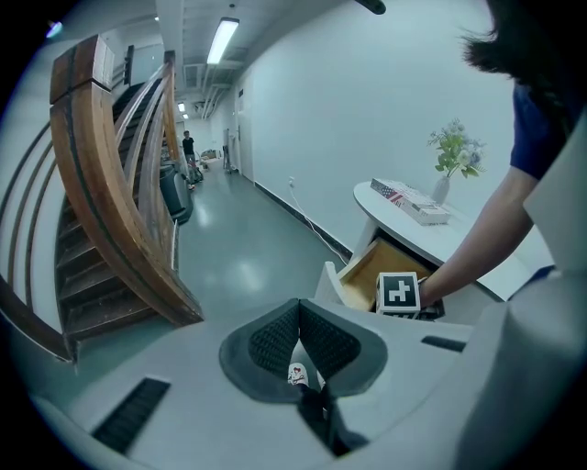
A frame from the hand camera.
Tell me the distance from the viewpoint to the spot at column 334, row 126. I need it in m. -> 0.846 m
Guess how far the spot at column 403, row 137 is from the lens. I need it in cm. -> 53.9 cm
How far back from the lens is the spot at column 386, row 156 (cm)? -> 65.8 cm
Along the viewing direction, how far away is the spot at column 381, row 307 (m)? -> 0.179 m
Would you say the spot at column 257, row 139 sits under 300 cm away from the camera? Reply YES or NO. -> YES
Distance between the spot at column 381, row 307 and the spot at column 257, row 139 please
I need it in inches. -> 95.2 in
